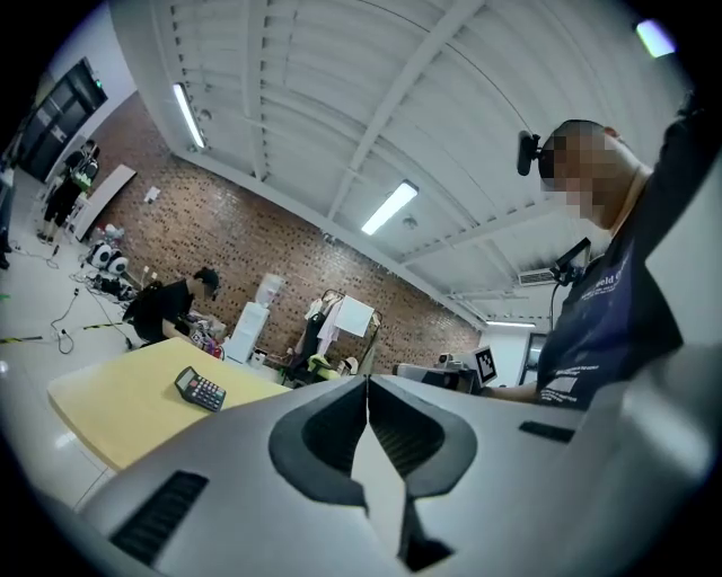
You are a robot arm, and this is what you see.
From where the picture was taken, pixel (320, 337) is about 2.3 metres away.
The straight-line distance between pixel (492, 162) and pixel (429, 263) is 2.3 metres.
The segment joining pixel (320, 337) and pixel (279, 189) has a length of 2.7 metres.
